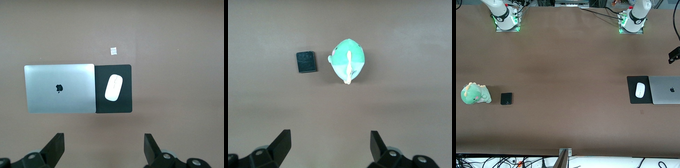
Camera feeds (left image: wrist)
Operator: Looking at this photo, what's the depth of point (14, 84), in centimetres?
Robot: 59.2 centimetres.
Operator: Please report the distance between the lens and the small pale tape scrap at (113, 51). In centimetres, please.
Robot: 56.2 centimetres.
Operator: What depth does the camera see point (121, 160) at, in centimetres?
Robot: 62.0 centimetres.
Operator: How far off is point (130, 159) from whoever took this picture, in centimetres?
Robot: 61.8 centimetres.
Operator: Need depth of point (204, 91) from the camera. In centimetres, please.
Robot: 57.0 centimetres.
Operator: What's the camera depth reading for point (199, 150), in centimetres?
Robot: 60.1 centimetres.
